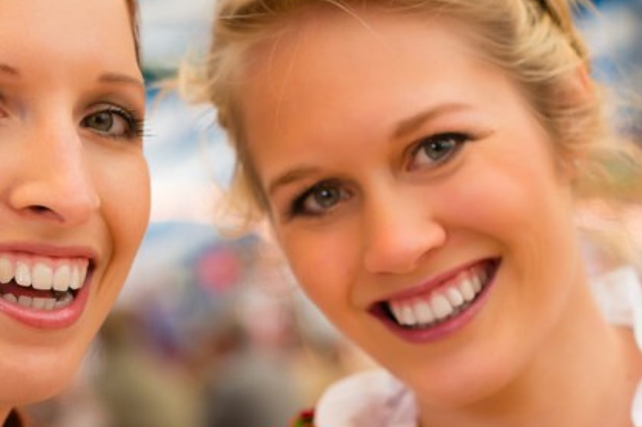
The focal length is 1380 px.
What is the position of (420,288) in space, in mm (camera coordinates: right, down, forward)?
(98, 74, 1361)

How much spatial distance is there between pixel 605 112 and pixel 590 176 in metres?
0.10

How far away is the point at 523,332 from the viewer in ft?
4.57

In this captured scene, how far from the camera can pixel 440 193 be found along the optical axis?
4.45 feet

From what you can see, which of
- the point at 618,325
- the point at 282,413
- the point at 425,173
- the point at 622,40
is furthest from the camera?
the point at 622,40

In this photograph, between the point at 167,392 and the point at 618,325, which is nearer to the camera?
the point at 618,325

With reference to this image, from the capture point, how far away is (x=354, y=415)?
5.29ft

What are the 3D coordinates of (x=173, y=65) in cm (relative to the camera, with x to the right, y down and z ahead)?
(-21, -22, 202)

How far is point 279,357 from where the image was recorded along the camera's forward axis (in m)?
6.22

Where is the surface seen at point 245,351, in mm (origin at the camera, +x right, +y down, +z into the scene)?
(-325, 598, 5963)

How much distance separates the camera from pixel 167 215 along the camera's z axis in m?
11.9

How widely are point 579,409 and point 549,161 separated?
0.28 meters

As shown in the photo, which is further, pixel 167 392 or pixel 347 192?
pixel 167 392

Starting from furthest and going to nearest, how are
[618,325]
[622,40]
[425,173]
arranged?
[622,40] > [618,325] > [425,173]

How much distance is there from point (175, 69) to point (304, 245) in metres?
0.63

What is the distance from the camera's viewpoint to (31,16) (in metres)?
1.12

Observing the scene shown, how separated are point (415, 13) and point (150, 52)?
196 inches

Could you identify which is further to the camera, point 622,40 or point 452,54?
point 622,40

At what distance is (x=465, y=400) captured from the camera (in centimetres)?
138

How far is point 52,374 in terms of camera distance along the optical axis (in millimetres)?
1120

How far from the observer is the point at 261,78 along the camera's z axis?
1.45m

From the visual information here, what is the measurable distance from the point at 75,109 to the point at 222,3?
1.42 ft

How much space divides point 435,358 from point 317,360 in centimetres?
856
